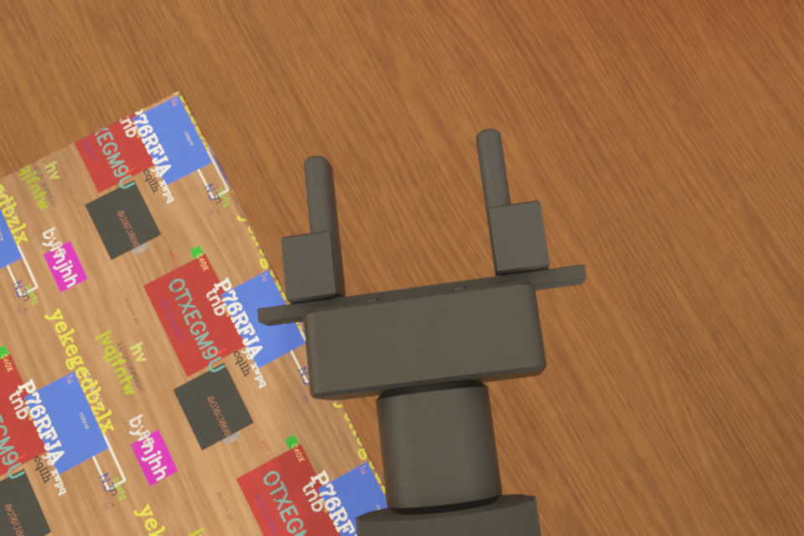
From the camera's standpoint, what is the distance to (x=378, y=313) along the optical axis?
29.4 centimetres

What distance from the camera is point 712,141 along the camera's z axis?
5.078 feet

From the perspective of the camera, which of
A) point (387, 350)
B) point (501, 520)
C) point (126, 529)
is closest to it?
point (501, 520)

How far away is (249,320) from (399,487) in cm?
31.8

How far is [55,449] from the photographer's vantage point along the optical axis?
562 millimetres

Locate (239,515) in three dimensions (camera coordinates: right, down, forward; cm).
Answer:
(-11.6, 17.6, 55.3)

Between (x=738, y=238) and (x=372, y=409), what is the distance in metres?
0.783

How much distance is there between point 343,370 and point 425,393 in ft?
0.104

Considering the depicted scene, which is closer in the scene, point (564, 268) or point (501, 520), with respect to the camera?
point (501, 520)

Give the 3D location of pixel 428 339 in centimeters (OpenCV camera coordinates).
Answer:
(1.0, 2.7, 29.0)

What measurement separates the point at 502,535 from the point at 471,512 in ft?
0.044

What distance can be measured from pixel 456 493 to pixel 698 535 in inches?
51.20

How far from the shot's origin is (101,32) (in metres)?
1.596

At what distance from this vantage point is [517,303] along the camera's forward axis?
0.946 ft

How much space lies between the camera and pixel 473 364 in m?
0.286

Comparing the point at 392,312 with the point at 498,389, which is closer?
the point at 392,312

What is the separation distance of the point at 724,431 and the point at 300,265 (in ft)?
4.358

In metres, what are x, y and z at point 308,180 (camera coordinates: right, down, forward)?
(-0.039, -0.036, 0.323)

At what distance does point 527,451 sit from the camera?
56.35 inches

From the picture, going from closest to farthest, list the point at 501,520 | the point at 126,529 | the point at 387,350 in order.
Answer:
the point at 501,520
the point at 387,350
the point at 126,529

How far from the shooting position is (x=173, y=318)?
1.904 ft

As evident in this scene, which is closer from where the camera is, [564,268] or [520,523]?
[520,523]

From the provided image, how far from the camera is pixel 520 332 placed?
286 millimetres
